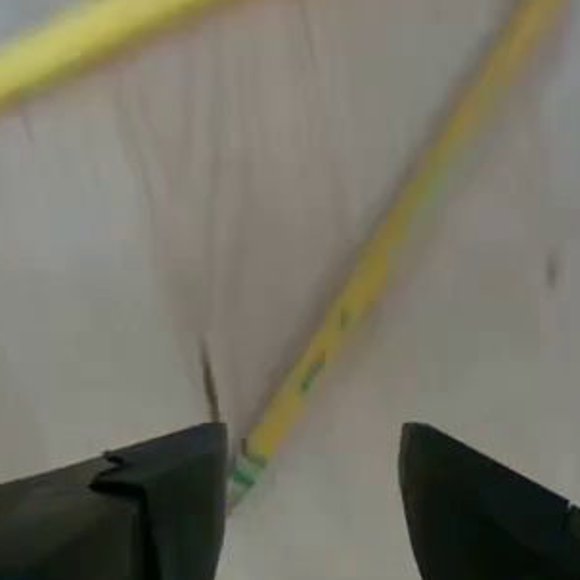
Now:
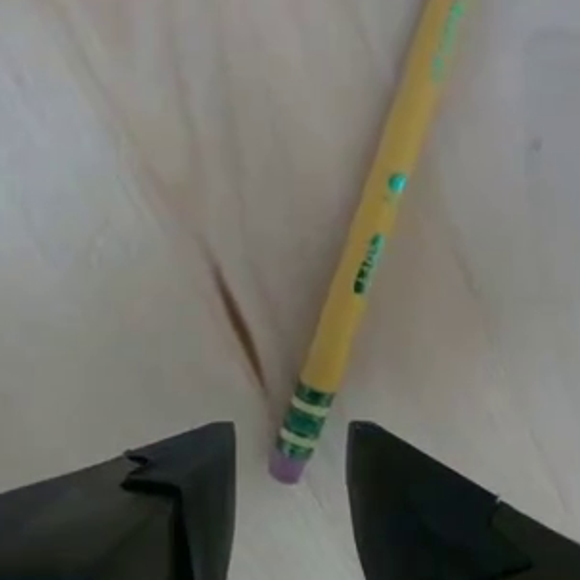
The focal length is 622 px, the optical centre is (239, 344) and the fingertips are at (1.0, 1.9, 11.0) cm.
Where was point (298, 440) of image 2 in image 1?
[236, 487]
